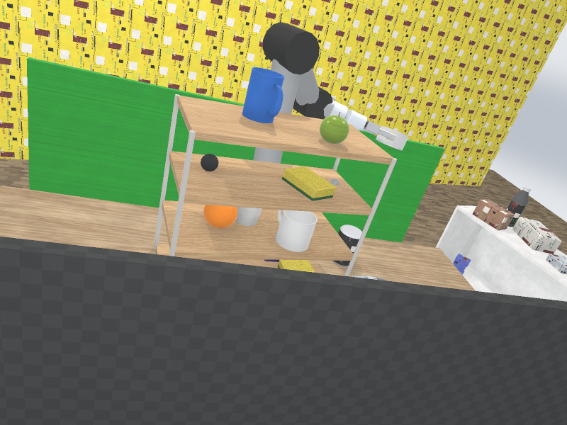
Question: How far away does the spot at pixel x=132, y=363 sit from the point where this was shot? (in millimeters) No need to be exact. Tell me briefly.
Answer: From the lens, the spot at pixel x=132, y=363 is about 542 millimetres away.

Question: How far is the spot at pixel x=132, y=363 away from the sponge @ x=308, y=183? (in millimeters) No need to be exact. Tell me briefly.
Answer: The 3D distance between the spot at pixel x=132, y=363 and the sponge @ x=308, y=183 comes to 557 millimetres.

Question: camera to the ball @ x=209, y=162 distance pls
(in millimeters) No need to be exact. Tell me briefly.
Answer: The ball @ x=209, y=162 sits 928 millimetres from the camera.

